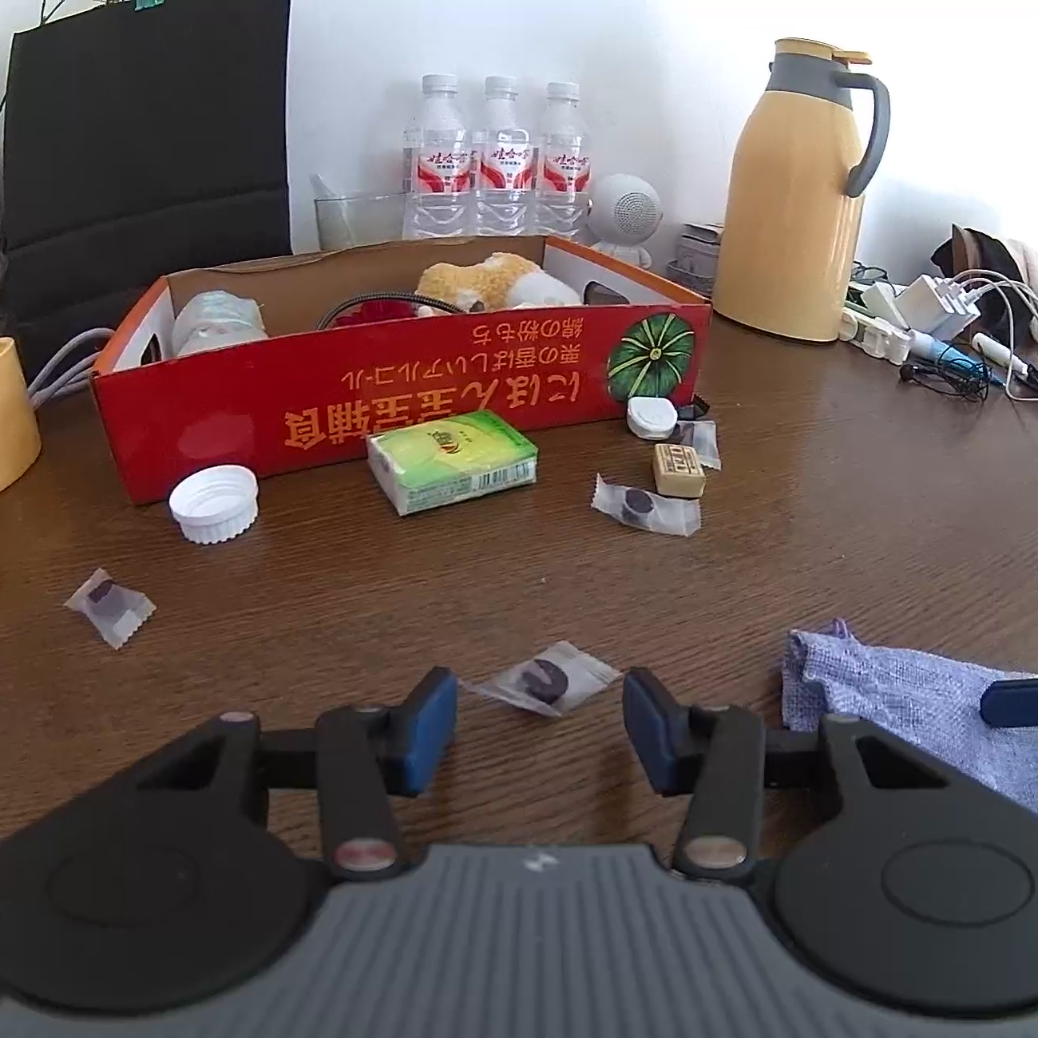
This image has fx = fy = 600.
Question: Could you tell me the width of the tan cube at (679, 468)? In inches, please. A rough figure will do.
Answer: 1 in

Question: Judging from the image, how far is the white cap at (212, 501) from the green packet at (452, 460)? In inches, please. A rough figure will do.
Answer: 4 in

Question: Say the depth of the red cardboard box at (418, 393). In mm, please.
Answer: 280 mm

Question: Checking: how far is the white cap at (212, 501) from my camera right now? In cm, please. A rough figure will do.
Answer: 23 cm

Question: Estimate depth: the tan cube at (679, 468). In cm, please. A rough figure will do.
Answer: 28 cm

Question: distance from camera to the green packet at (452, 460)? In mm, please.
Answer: 254 mm

